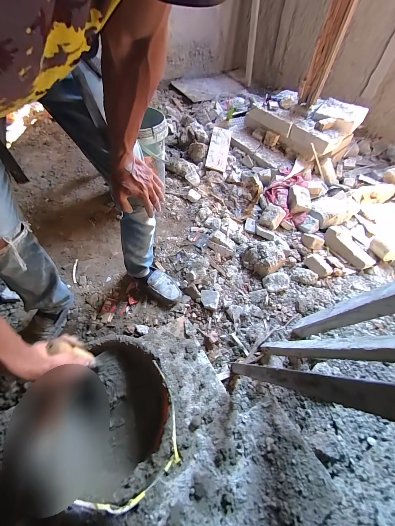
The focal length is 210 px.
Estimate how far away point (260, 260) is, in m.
0.930
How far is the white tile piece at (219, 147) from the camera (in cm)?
139.8
